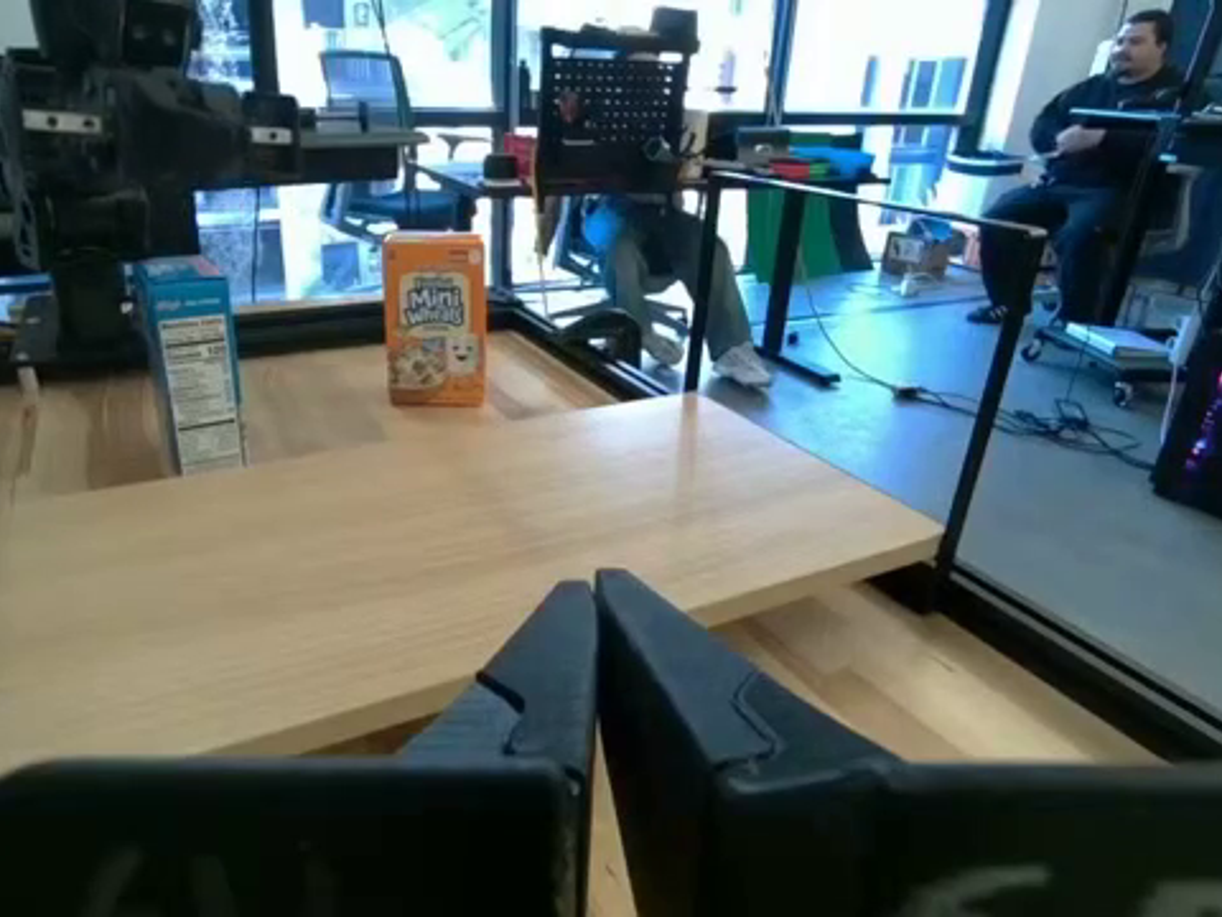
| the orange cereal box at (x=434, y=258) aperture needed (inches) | 3 |
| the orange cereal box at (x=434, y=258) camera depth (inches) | 23 |
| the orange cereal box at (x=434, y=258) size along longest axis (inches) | 5 |
